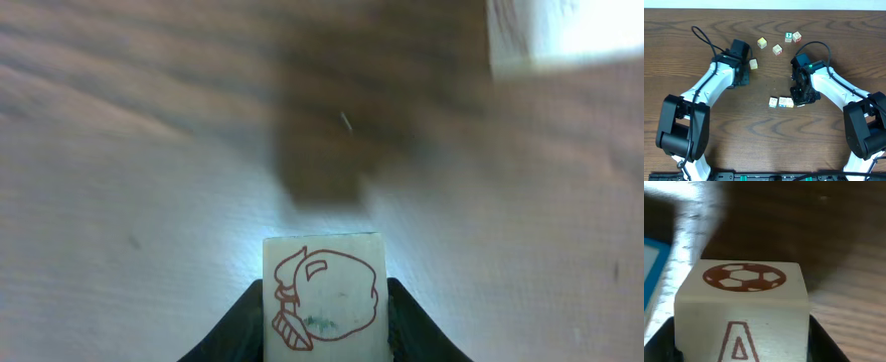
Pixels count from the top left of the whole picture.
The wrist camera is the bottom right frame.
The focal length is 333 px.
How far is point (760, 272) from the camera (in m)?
0.092
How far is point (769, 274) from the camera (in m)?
0.090
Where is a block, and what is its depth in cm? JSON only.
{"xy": [741, 333], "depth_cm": 7.7}
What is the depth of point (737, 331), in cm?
7.7
